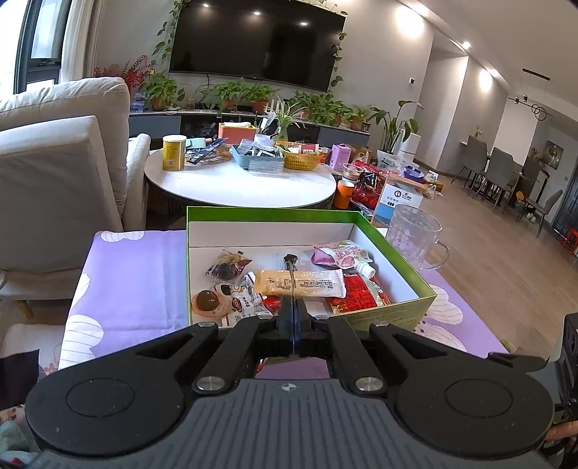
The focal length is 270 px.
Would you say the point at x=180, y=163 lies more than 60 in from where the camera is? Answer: No
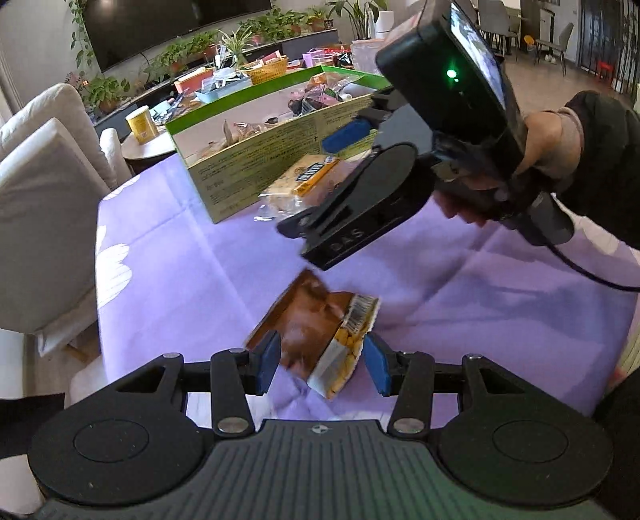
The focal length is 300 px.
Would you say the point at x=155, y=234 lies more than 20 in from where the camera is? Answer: No
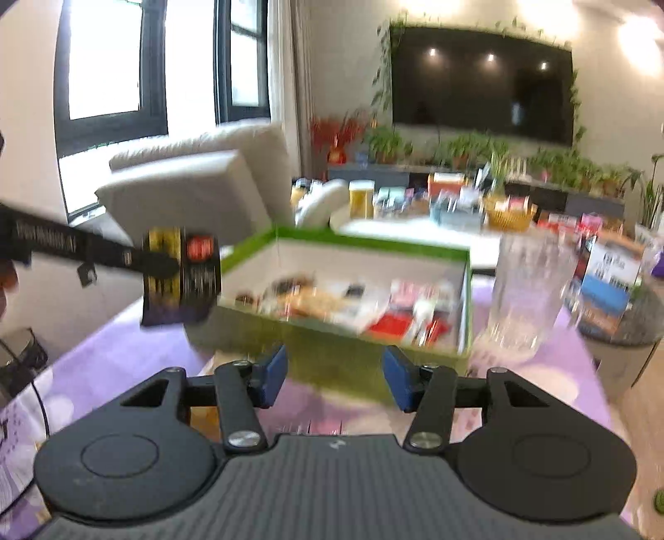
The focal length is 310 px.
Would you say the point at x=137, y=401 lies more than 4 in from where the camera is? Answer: No
